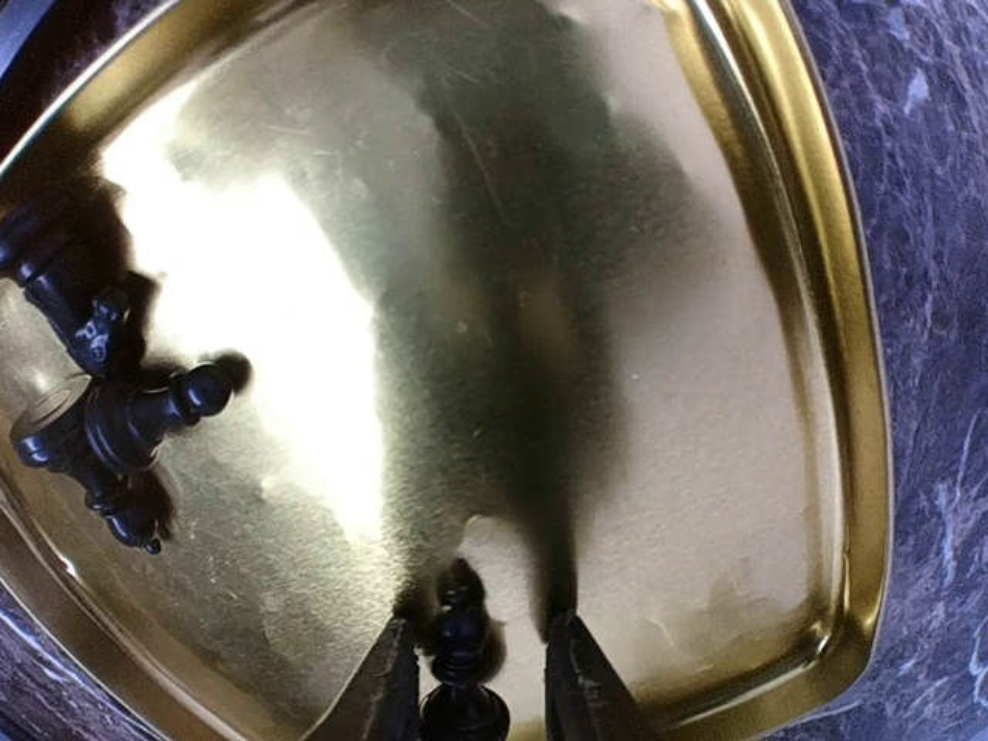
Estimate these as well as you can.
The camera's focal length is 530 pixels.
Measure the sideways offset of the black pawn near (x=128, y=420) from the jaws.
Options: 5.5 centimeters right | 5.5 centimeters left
5.5 centimeters left
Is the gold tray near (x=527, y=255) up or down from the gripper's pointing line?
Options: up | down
up
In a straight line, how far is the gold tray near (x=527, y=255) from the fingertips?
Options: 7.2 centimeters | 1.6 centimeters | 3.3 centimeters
7.2 centimeters
